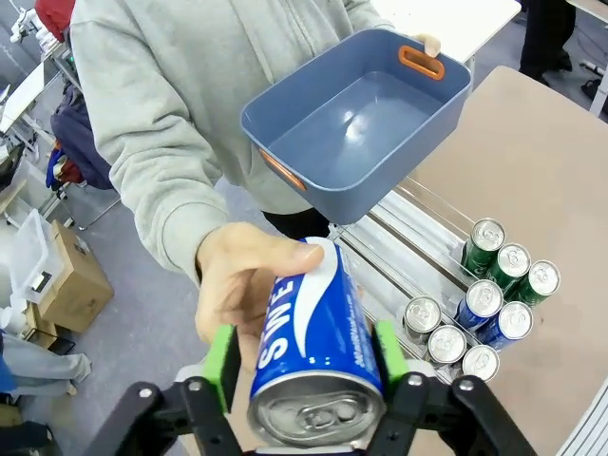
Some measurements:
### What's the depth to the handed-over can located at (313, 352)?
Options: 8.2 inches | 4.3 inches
4.3 inches

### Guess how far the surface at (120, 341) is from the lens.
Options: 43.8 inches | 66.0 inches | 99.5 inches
66.0 inches

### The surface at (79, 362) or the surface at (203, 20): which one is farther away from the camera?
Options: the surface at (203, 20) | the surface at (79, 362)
the surface at (79, 362)

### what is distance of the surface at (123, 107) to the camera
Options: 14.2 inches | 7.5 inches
14.2 inches

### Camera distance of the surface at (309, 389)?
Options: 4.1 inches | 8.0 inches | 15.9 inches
4.1 inches

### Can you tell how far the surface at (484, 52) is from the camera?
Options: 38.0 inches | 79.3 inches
79.3 inches

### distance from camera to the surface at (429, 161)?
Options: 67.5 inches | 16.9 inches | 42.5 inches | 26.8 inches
26.8 inches

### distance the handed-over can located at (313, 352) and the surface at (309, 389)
0.5 inches

